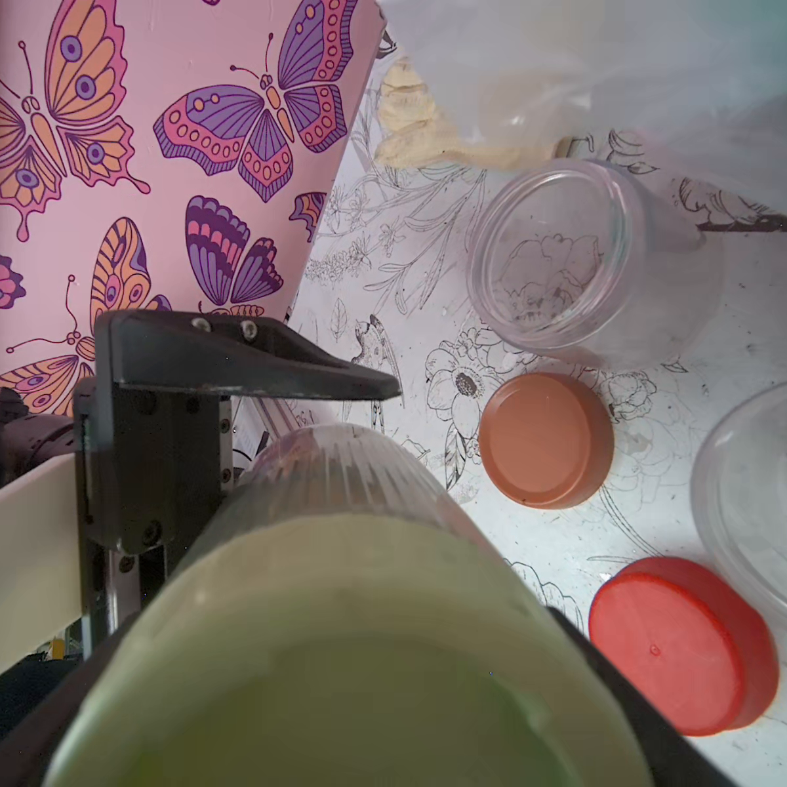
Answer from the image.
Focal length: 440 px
Prompt: If you stood in front of the camera, facing it, which way, right or left, would you turn your head to look straight at the emptied jar @ column 595, row 277?
Response: left

Prompt: Mirror the photo across its vertical centre line. From the red lid @ column 686, row 641, which way is the brown lid @ column 546, row 433 now, right or left?
Response: right

Prompt: If this image were a map with north pointing up, which of the brown lid @ column 546, row 433 or the red lid @ column 686, row 641 would lie further north?
Response: the brown lid

Prompt: In a 1x2 grid whose cells are indexed by increasing x, which cell contains the red lid @ column 686, row 641, column 0 or column 1?
Response: column 1

